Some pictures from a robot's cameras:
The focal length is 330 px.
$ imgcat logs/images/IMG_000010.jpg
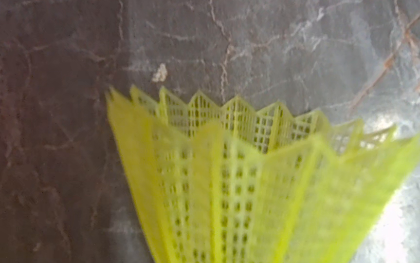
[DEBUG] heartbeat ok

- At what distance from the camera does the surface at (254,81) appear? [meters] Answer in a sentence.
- In camera coordinates, the surface at (254,81) has a depth of 0.104 metres.
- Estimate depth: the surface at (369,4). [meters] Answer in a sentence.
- Seen from the camera, the surface at (369,4) lies at a depth of 0.104 metres.
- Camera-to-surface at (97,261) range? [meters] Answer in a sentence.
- The camera is separated from the surface at (97,261) by 0.102 metres.
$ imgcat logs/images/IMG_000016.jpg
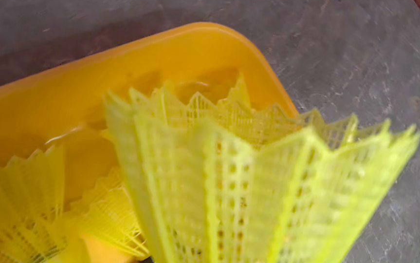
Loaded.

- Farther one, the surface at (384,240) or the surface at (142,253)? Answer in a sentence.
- For the surface at (384,240) versus the surface at (142,253), the deeper object is the surface at (384,240).
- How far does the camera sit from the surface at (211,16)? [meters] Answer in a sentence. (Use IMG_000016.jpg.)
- The distance between the camera and the surface at (211,16) comes out to 0.350 metres.
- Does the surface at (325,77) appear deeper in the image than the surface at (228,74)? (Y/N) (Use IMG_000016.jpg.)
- Y
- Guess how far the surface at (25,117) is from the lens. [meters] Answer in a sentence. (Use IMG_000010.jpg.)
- As far as I can tell, the surface at (25,117) is 0.109 metres from the camera.
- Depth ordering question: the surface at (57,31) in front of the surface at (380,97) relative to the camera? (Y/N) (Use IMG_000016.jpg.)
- Y
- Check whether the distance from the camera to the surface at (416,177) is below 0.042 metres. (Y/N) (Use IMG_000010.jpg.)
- N
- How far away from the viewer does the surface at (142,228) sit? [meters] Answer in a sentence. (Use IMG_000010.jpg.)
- The estimated depth of the surface at (142,228) from the camera is 0.102 metres.
